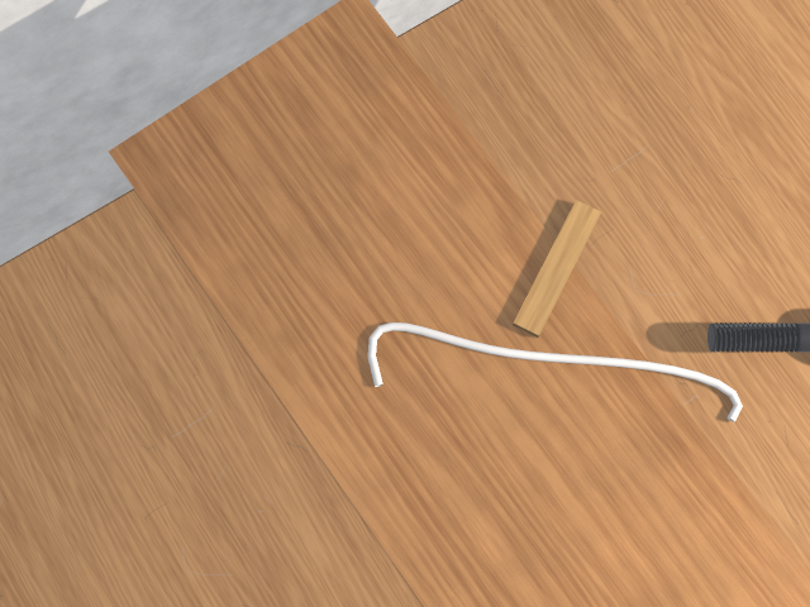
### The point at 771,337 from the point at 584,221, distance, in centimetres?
Roughly 14.5 centimeters.

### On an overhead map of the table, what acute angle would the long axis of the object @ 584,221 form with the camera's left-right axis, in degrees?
Roughly 63°.

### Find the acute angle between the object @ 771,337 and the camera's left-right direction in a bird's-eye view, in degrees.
Roughly 0°.

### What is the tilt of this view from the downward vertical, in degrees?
Roughly 13°.

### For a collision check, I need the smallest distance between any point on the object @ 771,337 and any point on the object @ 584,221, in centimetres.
Roughly 9.7 centimeters.

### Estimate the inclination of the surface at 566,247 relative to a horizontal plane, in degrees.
Roughly 0°.

